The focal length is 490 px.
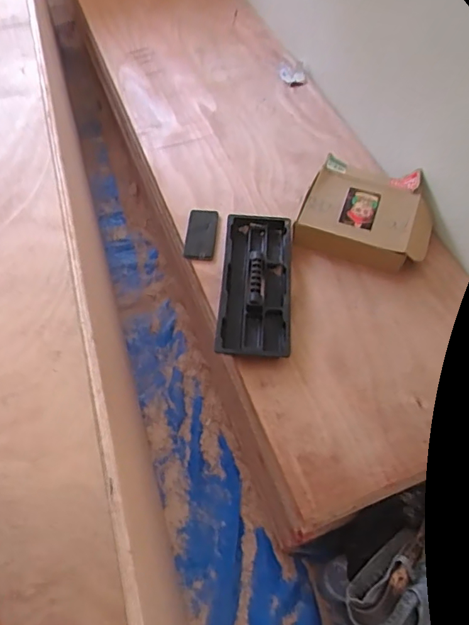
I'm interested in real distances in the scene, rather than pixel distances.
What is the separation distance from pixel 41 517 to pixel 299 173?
39.66 inches

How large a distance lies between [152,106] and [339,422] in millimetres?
1046

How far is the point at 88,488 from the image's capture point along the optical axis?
592 millimetres

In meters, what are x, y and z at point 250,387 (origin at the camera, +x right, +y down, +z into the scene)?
(0.032, 0.151, 0.974)

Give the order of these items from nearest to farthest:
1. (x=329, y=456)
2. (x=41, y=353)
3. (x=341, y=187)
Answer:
(x=41, y=353) < (x=329, y=456) < (x=341, y=187)

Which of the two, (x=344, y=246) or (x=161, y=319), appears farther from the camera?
(x=161, y=319)

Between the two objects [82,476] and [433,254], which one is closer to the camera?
[82,476]

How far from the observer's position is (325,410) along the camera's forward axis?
95.1 cm

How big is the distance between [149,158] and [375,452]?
3.216 feet

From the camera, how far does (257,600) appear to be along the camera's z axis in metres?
1.02

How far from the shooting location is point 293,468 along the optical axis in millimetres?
894

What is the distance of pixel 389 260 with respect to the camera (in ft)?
3.51

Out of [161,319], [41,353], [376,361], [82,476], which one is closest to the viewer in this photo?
[82,476]

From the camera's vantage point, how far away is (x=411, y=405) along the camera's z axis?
95.1 cm

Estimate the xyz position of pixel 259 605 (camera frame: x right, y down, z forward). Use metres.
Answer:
(0.053, 0.614, 1.019)

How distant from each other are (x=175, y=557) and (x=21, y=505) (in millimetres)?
608

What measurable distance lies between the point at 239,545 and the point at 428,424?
0.50 metres

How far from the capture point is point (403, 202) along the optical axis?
111.3cm

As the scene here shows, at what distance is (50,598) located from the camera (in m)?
0.53

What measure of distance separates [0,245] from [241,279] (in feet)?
1.62

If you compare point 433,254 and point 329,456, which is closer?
point 329,456

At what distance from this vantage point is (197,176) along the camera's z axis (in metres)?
1.28

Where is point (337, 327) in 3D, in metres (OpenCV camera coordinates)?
(0.223, 0.033, 1.047)
